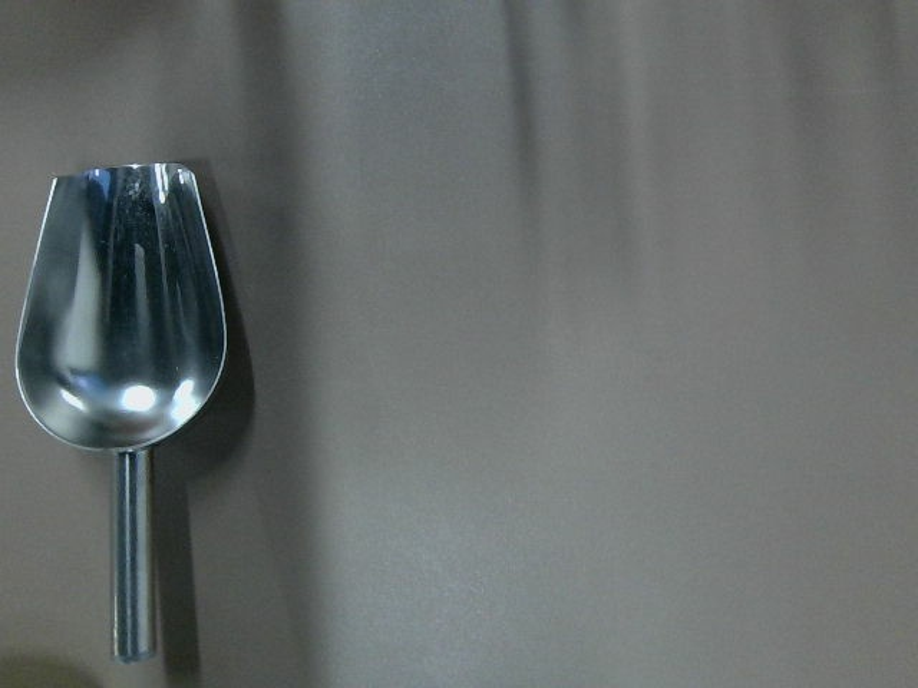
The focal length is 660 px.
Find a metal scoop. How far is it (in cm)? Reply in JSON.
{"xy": [122, 328], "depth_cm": 30.9}
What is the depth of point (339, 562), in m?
0.341
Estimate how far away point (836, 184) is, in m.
0.351
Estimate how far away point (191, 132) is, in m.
0.342
